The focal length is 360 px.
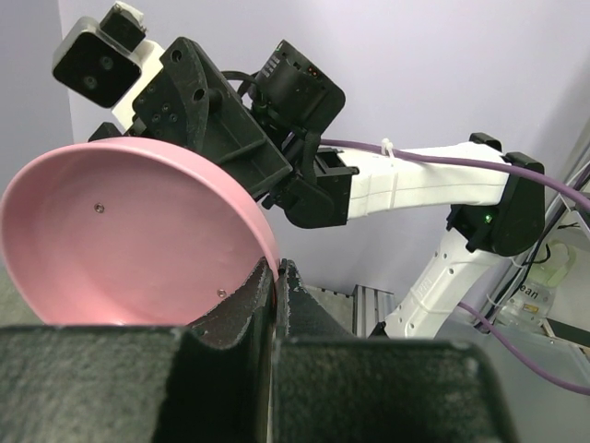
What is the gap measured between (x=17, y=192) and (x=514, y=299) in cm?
92.9

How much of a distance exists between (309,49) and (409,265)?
0.510 meters

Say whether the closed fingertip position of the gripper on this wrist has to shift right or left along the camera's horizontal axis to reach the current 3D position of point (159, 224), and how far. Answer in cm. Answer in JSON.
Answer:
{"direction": "left", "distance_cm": 5.0}

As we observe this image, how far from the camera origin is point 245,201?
0.408ft

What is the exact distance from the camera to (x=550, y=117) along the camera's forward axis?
65.3cm

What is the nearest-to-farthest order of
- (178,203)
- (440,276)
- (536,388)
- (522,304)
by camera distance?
1. (178,203)
2. (440,276)
3. (536,388)
4. (522,304)

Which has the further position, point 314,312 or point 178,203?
point 178,203

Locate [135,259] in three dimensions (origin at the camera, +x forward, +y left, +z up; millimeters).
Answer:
(158, 70, -16)

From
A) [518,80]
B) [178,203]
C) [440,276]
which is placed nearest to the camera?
[178,203]

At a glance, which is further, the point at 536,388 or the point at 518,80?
the point at 536,388

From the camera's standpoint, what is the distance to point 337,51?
2.130ft

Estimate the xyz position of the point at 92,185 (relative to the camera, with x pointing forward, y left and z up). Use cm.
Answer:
(13.7, 7.7, 1.4)

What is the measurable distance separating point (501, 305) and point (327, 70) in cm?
62.7

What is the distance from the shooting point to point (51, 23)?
26.70 inches

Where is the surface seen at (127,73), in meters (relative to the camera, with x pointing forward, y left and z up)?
(0.243, 0.113, 0.102)

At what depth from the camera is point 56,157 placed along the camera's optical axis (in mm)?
121

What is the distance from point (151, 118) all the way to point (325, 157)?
170mm

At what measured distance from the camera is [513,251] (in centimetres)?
41.4

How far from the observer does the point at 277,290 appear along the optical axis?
4.56 inches

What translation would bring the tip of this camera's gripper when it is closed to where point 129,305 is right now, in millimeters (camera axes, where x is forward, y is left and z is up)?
(21, 72, -21)

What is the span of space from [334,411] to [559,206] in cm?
77.6

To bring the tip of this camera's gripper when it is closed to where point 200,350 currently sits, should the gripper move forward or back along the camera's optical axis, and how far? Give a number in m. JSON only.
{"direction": "back", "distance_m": 0.110}

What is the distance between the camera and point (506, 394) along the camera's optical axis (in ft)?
2.267

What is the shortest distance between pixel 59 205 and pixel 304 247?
0.722m

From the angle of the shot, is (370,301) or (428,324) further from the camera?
(370,301)

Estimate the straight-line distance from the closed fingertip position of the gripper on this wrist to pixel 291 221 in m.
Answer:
0.188

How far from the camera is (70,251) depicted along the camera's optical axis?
0.501ft
